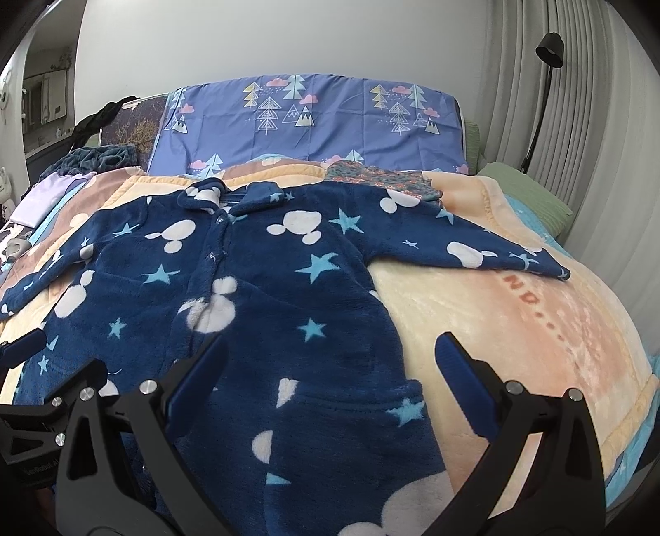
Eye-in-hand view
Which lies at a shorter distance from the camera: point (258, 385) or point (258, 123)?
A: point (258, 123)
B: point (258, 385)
B
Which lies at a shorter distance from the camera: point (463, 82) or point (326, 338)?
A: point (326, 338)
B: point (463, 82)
A
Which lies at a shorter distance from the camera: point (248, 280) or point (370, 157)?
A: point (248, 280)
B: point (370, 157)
A
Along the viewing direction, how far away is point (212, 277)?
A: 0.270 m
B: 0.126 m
A
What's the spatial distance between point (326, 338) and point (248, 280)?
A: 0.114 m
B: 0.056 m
A
